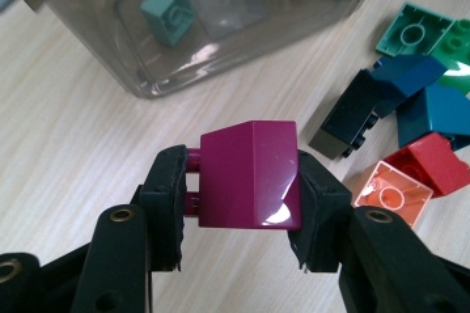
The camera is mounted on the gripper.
For my lab report, what is the width of the shiny purple-red plastic sloped block?
A) 0.035 m B) 0.017 m
A)
Give me the range from the camera to the shiny purple-red plastic sloped block.
A) 0.176 m B) 0.344 m C) 0.090 m D) 0.673 m
C)
